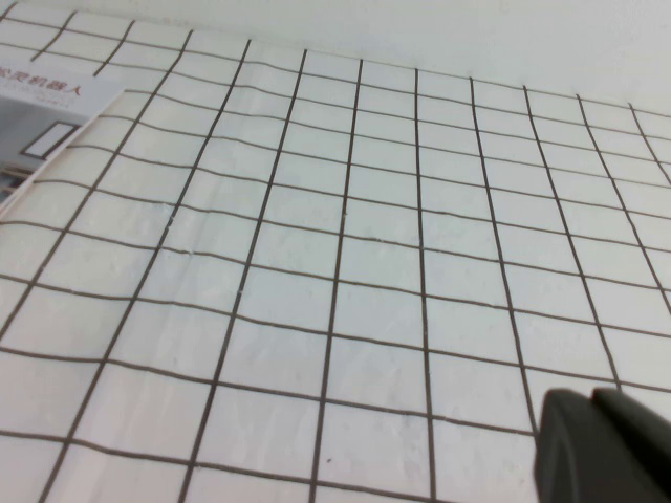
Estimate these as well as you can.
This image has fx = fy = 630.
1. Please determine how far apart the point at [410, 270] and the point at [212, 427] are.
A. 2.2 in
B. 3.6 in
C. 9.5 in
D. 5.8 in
D
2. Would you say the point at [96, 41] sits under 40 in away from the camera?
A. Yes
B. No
A
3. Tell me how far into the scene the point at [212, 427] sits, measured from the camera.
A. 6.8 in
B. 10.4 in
B
